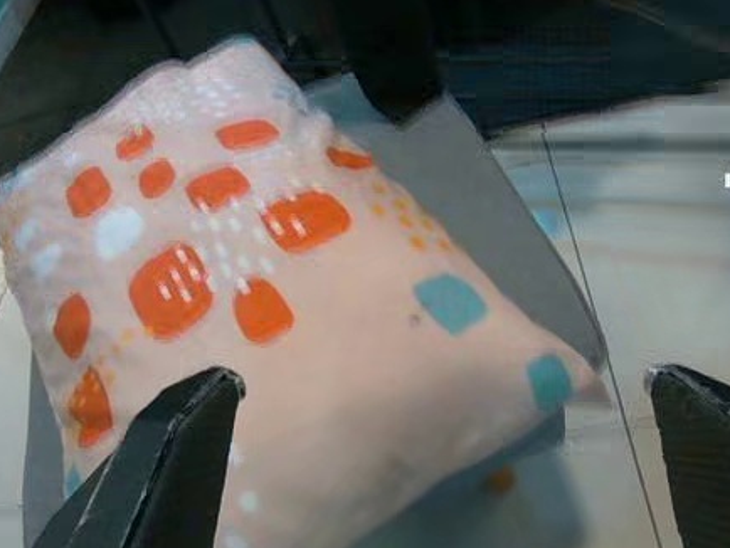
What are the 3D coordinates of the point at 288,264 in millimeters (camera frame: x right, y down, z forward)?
(-58, -7, 524)

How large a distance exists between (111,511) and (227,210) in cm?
51.3

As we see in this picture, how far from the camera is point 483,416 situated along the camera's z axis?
0.48 meters

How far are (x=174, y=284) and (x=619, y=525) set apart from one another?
66.1 centimetres

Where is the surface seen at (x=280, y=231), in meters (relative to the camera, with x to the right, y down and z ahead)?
(-0.066, -0.033, 0.545)

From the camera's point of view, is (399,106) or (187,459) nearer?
(187,459)

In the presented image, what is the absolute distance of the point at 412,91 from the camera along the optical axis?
84.6 centimetres

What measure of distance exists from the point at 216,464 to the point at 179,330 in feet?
1.41

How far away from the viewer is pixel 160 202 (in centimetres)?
60.8

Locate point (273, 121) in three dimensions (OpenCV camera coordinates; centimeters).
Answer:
(-8.8, -14.7, 68.0)

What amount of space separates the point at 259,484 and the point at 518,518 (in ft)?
1.88

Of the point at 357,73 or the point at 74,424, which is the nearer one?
the point at 74,424

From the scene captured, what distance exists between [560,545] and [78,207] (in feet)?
2.30

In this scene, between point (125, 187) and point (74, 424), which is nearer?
point (74, 424)

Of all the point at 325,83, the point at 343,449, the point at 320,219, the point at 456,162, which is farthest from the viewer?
the point at 325,83

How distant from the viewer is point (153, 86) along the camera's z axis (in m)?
0.79

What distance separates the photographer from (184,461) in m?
0.09

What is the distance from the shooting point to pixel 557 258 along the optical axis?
668 mm

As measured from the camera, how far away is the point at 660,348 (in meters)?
1.00

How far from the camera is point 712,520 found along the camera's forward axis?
9.0cm

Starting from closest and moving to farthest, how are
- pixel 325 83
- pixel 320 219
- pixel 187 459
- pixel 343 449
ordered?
pixel 187 459, pixel 343 449, pixel 320 219, pixel 325 83

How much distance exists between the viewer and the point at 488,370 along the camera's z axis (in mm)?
487

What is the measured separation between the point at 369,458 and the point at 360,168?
272 mm
